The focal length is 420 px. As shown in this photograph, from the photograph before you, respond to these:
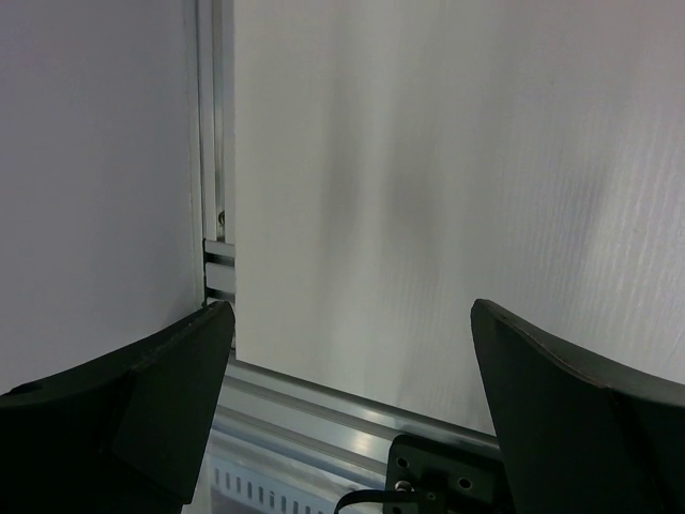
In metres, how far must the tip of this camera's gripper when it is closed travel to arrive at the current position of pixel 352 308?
0.12

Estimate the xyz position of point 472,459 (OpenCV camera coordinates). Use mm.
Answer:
(78, 127, 260)

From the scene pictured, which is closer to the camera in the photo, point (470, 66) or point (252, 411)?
point (470, 66)

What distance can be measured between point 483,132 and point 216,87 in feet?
0.61

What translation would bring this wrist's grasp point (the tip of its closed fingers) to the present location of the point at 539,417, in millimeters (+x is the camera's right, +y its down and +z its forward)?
(43, 17, -55)

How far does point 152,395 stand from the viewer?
0.303 ft

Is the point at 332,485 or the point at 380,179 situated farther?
the point at 332,485

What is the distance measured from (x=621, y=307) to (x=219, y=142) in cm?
27.0

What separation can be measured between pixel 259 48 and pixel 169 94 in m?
0.10

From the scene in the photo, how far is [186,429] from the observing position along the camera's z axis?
0.11 m

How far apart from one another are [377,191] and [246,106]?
0.332 feet

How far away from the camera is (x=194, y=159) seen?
320 millimetres

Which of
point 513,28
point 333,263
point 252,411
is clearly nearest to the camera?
point 513,28

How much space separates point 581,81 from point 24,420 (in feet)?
0.75

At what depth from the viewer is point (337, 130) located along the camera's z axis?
0.799 feet

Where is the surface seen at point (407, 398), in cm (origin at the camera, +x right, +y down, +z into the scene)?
(3.8, 9.1, 26.9)

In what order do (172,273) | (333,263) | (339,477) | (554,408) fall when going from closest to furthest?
1. (554,408)
2. (333,263)
3. (339,477)
4. (172,273)

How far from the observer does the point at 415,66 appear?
218mm

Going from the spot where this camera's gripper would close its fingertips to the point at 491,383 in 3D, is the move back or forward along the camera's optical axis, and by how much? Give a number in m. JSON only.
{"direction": "back", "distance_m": 0.022}

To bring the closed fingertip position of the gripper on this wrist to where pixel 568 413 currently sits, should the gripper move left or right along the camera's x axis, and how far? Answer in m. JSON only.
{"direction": "right", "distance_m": 0.043}

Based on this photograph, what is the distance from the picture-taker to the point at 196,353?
117 millimetres

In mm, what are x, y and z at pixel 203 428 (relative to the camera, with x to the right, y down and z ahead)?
(-42, 50, 122)

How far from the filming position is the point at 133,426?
0.09 m

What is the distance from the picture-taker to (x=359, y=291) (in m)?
0.26

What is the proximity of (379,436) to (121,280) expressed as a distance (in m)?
0.22

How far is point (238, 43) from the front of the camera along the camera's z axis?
0.838 ft

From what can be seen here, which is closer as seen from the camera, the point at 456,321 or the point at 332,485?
the point at 456,321
